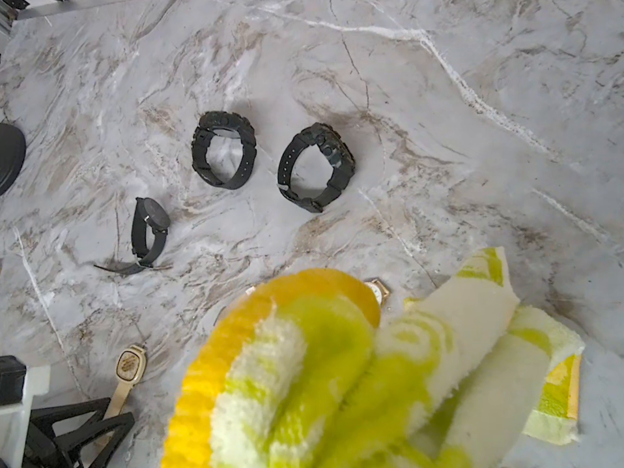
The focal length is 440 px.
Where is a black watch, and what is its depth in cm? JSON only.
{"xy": [318, 137], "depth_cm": 41.9}
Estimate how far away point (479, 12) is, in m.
0.450
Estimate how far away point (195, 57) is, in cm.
57.6
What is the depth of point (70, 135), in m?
0.624
